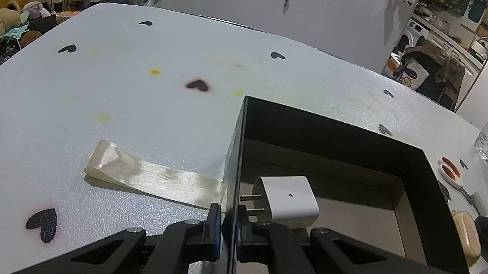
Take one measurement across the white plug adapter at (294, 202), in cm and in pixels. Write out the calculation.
True size ≈ 5.0 cm
Edges: (254, 202), (317, 202)
Size in the image = 317 - 254 = 63 px
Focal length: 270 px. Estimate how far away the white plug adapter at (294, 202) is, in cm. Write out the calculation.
Distance = focal length × true size / size in the image = 270 × 5.0 / 63 = 21.4 cm
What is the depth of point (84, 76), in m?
0.29
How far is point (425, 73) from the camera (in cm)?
104.1
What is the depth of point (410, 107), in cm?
46.9
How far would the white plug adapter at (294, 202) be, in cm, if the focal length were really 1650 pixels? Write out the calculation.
Distance = focal length × true size / size in the image = 1650 × 5.0 / 63 = 131.0 cm
